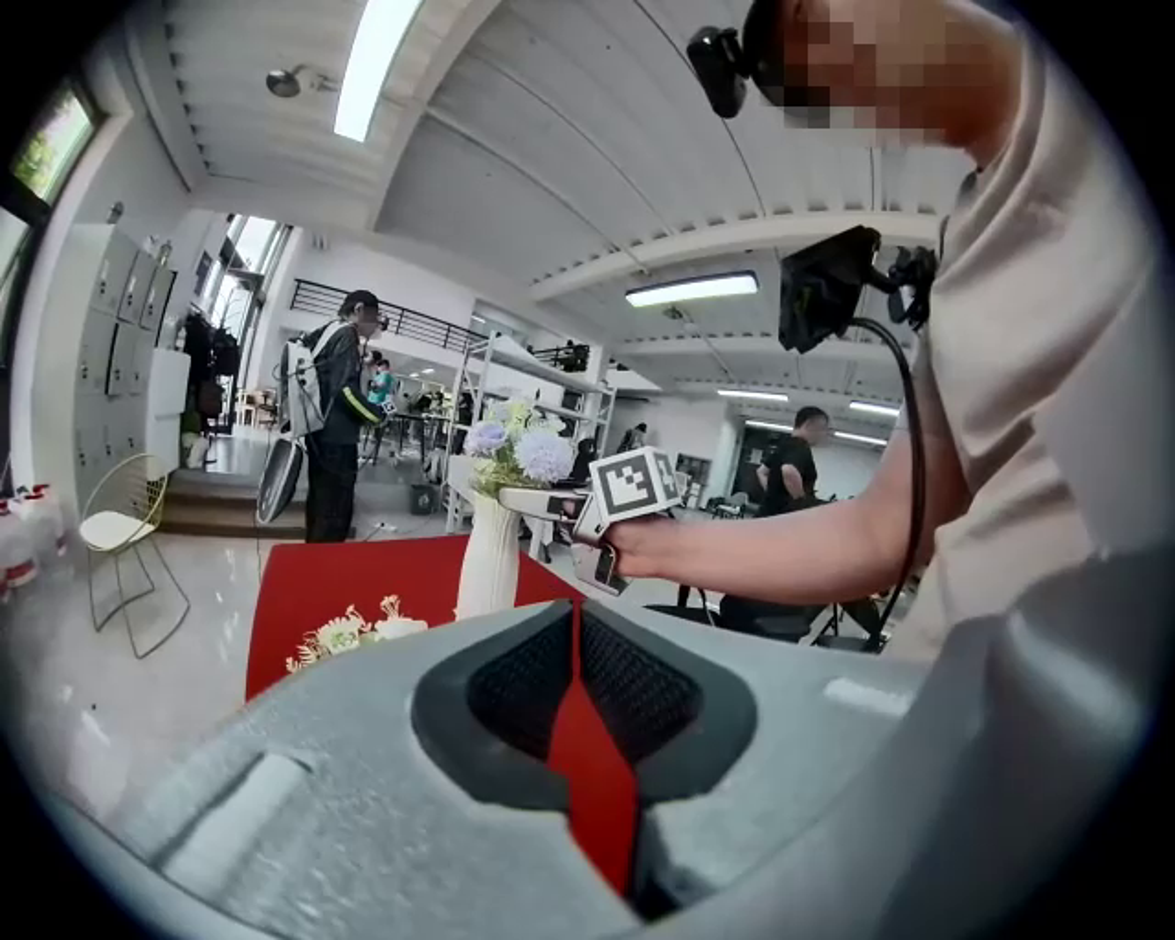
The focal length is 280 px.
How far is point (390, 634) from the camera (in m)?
0.225
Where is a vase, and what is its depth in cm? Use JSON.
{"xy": [487, 586], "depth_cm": 38.9}
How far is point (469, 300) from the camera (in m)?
7.425
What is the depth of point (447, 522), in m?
2.716
